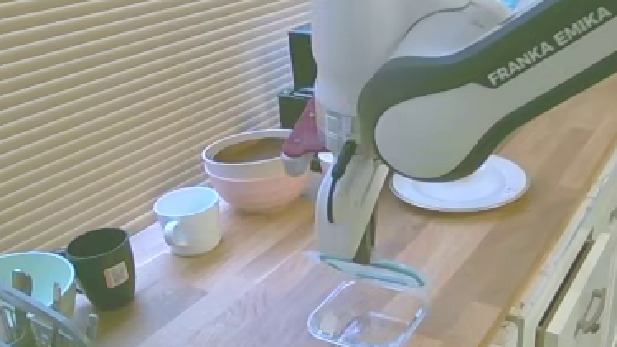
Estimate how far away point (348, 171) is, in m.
0.59
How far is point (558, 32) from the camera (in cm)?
38.9
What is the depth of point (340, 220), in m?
0.57
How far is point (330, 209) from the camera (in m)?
0.56
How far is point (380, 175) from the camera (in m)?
0.66
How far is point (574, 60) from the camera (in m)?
0.40
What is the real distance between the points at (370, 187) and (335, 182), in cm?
7.7
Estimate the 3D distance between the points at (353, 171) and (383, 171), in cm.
9.1
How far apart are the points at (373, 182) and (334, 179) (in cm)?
9.0
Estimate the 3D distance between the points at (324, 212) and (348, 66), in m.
0.13
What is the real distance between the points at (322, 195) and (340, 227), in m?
0.03
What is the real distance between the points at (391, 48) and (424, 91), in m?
0.11
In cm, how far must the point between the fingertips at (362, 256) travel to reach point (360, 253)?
1.9
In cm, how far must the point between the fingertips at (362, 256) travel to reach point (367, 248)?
3.3
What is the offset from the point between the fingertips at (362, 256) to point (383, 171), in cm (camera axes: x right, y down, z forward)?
2.3, -9.5, -6.9
